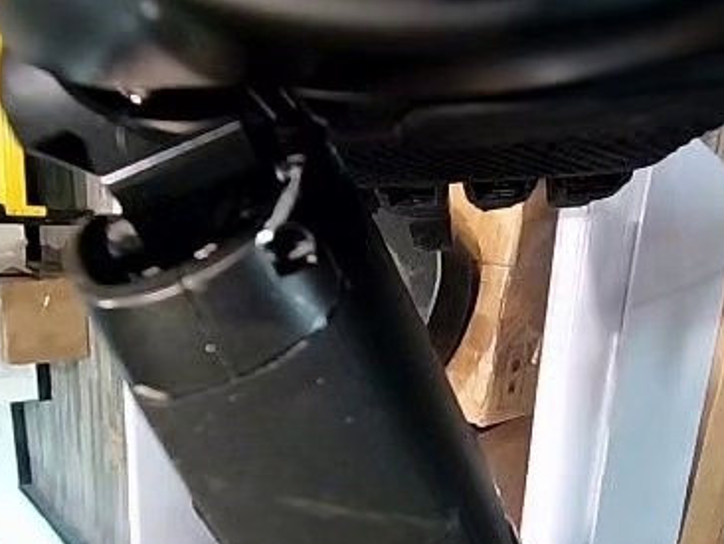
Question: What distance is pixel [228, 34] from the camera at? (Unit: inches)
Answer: 2.0

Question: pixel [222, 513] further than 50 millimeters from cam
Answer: yes

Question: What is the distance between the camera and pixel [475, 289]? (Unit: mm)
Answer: 343

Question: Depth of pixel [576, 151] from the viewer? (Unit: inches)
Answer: 2.5

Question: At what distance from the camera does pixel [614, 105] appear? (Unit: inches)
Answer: 2.1

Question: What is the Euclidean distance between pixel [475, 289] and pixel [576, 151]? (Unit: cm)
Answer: 28.3

